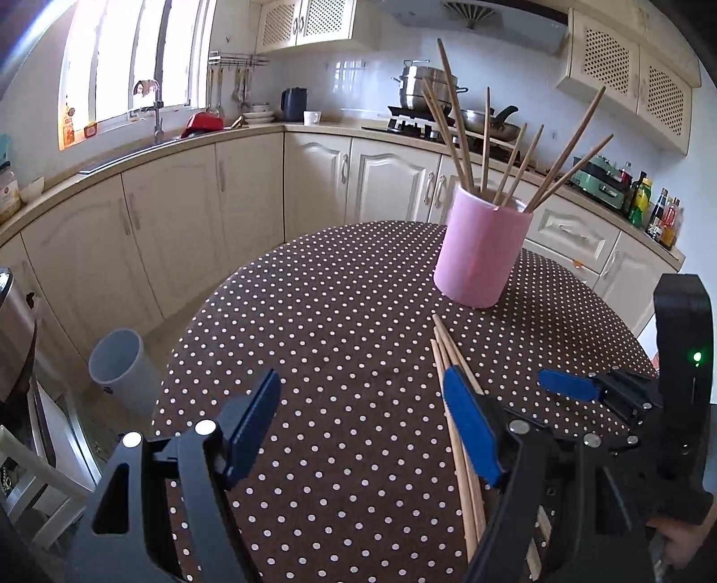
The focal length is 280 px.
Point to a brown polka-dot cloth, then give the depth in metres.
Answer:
(341, 314), 0.249 metres

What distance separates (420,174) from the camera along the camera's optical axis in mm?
1035

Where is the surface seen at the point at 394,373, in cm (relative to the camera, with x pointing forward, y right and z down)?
(20.4, 2.6, 5.5)

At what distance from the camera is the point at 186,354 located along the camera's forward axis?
0.191 metres

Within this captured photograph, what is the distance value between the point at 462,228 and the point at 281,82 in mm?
2029

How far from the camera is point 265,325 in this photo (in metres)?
0.228

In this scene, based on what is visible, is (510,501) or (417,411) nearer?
(510,501)

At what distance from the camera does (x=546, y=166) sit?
116.6 centimetres

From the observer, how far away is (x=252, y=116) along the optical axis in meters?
1.315

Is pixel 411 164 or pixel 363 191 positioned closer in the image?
pixel 411 164

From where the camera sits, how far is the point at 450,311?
0.268 m

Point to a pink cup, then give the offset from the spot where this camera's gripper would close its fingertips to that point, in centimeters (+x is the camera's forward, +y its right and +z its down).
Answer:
(482,254), offset (9.6, 10.8, -7.7)

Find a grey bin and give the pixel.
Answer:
(119,366)

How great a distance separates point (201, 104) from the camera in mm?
1104

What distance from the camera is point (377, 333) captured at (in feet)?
0.774

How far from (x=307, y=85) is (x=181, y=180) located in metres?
1.289

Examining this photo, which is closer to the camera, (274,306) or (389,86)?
(274,306)

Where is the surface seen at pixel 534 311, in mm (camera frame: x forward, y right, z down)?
(284, 207, 12)

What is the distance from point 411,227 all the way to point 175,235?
3.071ft

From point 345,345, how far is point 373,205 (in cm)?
110.0
